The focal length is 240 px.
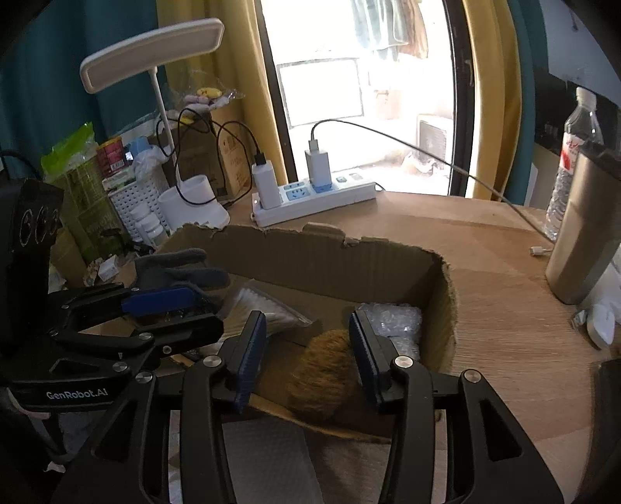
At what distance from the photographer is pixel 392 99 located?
126.6 centimetres

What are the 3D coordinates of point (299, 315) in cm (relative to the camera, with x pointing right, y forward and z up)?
(-0.6, 18.8, -5.0)

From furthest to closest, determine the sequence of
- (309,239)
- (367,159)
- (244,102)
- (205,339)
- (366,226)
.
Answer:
(367,159) → (244,102) → (366,226) → (309,239) → (205,339)

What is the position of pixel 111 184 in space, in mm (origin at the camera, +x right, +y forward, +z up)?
(-339, 300, 121)

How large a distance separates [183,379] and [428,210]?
1.104 feet

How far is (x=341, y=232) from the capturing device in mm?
179

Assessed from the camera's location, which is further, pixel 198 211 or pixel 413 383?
pixel 198 211

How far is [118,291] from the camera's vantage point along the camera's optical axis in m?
0.136

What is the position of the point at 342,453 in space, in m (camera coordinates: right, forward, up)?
(0.023, 0.117, -0.133)

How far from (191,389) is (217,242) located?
0.633 feet

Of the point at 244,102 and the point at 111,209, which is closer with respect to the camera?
the point at 111,209

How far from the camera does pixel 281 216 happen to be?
0.334 m

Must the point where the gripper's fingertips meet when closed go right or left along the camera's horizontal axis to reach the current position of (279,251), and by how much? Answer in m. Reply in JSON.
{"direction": "left", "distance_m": 0.025}

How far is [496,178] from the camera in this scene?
637mm

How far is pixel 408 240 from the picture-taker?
10.48 inches

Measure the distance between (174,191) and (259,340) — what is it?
1.133 ft

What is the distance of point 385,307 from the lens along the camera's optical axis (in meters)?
0.158

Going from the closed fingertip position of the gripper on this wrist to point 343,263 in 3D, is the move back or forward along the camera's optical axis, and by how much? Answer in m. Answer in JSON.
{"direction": "forward", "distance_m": 0.059}

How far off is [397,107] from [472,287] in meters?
1.553

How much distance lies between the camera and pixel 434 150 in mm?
1159

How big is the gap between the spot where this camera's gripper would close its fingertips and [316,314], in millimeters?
81

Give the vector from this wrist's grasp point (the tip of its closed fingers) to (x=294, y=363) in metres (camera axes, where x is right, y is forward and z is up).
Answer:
(-0.011, 0.046, -0.050)

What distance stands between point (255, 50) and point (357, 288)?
475mm

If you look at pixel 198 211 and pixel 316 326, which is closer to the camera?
pixel 316 326

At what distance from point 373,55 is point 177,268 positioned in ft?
5.387

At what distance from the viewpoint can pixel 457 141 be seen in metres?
0.842

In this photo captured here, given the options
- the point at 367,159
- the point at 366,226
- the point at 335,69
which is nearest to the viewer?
the point at 366,226
